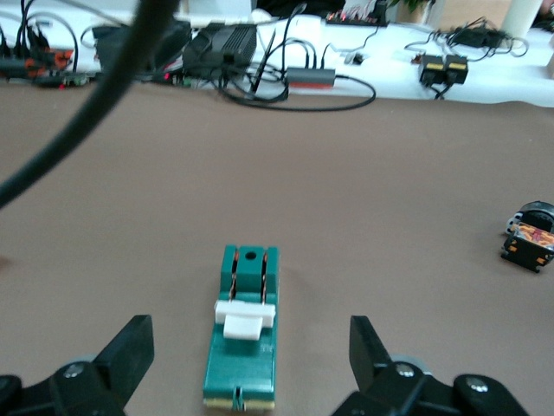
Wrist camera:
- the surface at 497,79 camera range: 73.4 cm
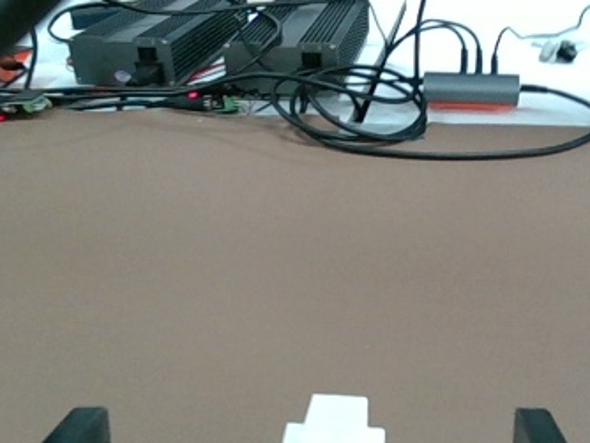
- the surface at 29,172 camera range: 59.5 cm
